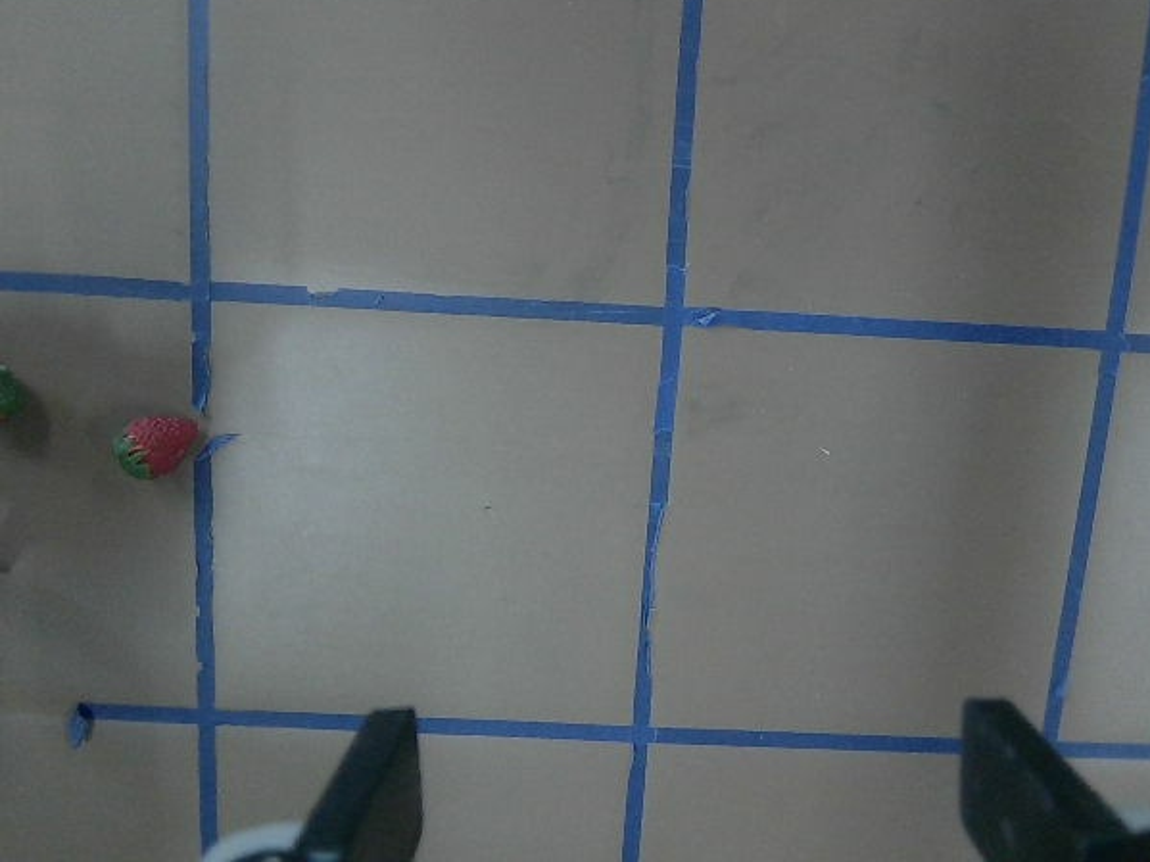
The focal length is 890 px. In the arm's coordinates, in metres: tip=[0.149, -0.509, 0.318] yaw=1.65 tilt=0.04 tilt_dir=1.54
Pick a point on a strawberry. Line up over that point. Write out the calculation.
Strawberry: pixel (150, 444)
Where the gripper would land: (625, 448)
Offset right in the picture ≈ -0.237 m
Offset up in the picture ≈ 0.013 m
Picture right, in the arm's axes = (cos(yaw), sin(yaw)) = (cos(1.65), sin(1.65)) = (-0.079, 0.997)
Picture up, in the arm's axes = (-sin(yaw), cos(yaw)) = (-0.997, -0.079)
Move = offset right × picture right + offset up × picture up = -0.237 × (-0.079, 0.997) + 0.013 × (-0.997, -0.079) = (0.006, -0.237) m
Goal = tip + move = (0.149, -0.509) + (0.006, -0.237) = (0.155, -0.746) m
Length of the move = √(0.006² + (-0.237)²) = 0.237 m
Lined up before moving (within 0.02 m)? 0.237 ≥ 0.02, so no
